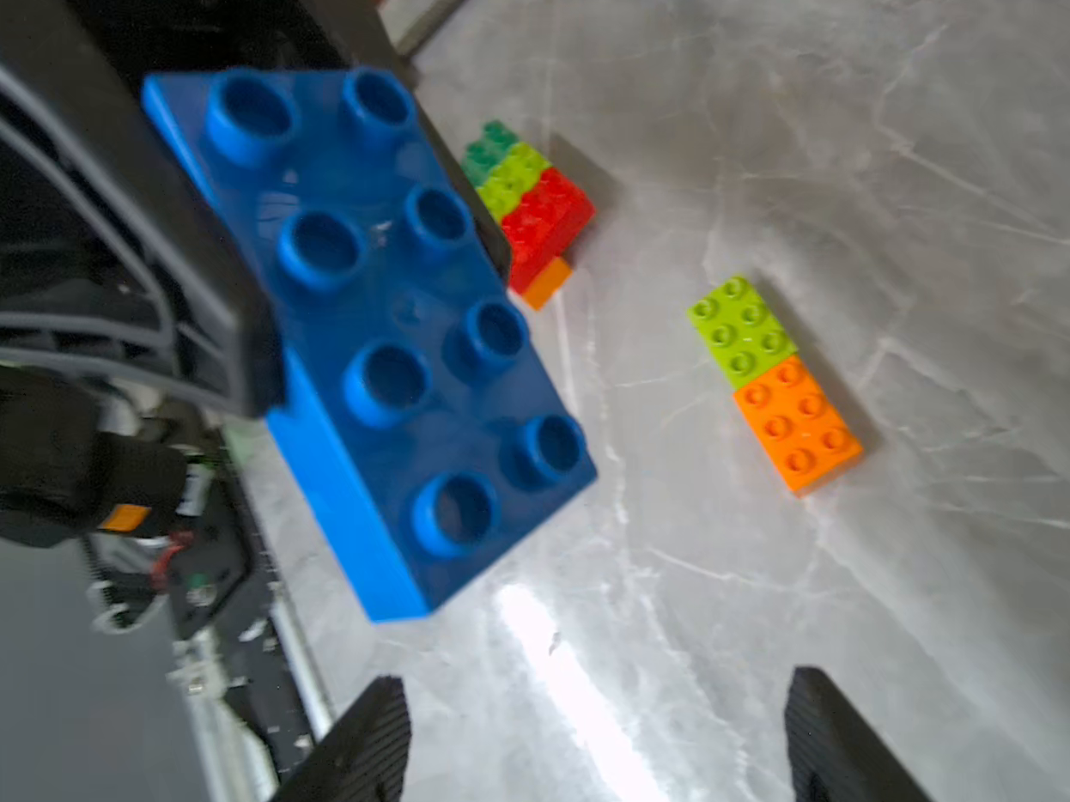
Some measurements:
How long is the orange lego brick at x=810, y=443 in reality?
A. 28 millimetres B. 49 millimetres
B. 49 millimetres
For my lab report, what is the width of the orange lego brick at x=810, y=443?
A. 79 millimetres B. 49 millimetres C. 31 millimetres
C. 31 millimetres
